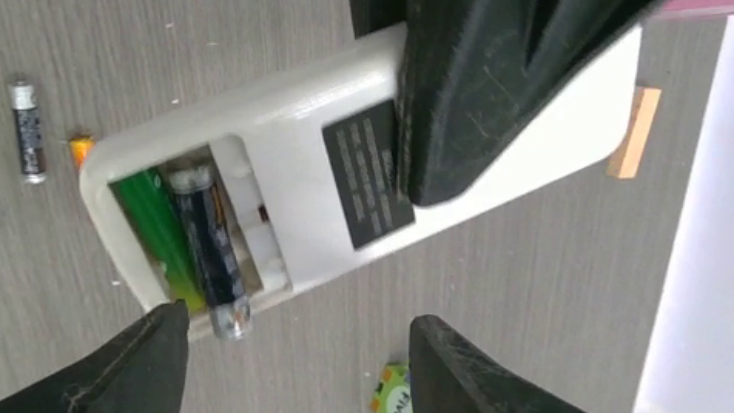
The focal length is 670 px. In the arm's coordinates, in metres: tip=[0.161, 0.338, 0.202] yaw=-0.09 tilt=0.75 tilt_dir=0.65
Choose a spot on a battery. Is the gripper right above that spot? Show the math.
Battery: at (198, 208)
Where the gripper would land: (260, 295)
Gap right in the picture ≈ -0.017 m
Gap up in the picture ≈ 0.027 m
Picture right, in the arm's axes = (cos(yaw), sin(yaw)) = (cos(-0.09), sin(-0.09)) = (0.996, -0.090)
Picture up, in the arm's axes = (-sin(yaw), cos(yaw)) = (0.090, 0.996)
Move = gap right * picture right + gap up * picture up = -0.017 * (0.996, -0.090) + 0.027 * (0.090, 0.996) = (-0.015, 0.028) m
Target = tip + move = (0.161, 0.338) + (-0.015, 0.028) = (0.146, 0.366) m
Distance to move = sqrt((-0.015)^2 + 0.028^2) = 0.032 m
Lined up (within 0.02 m)? 0.032 >= 0.02, so no
